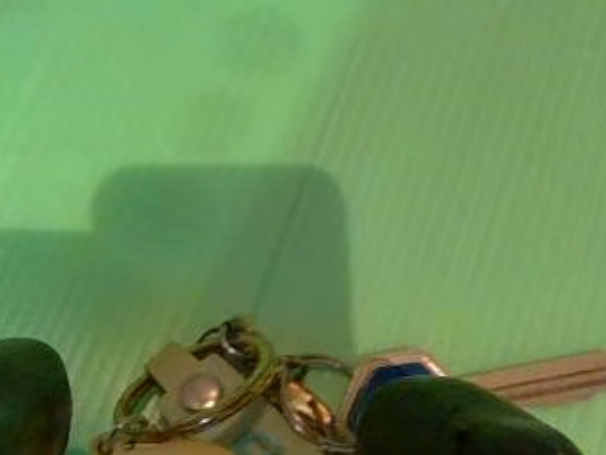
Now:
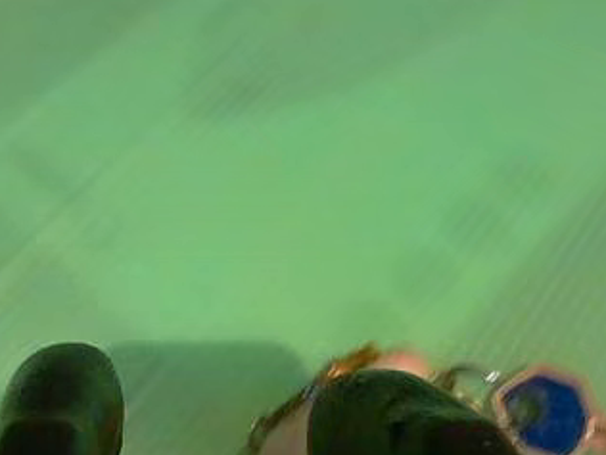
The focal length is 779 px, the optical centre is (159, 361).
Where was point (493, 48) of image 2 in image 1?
out of view
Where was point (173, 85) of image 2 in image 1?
out of view
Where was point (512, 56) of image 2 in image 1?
out of view
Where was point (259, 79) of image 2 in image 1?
out of view
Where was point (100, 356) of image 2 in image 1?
on the gripper
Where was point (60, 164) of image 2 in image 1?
out of view
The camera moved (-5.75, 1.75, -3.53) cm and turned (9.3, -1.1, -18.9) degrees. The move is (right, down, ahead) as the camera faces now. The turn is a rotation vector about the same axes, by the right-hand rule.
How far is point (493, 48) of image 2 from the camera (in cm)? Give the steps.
In image 1: out of view, so can't triangulate
Estimated depth ≈ 24.4 cm
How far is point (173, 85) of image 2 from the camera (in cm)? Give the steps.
In image 1: out of view, so can't triangulate
Estimated depth ≈ 23.3 cm
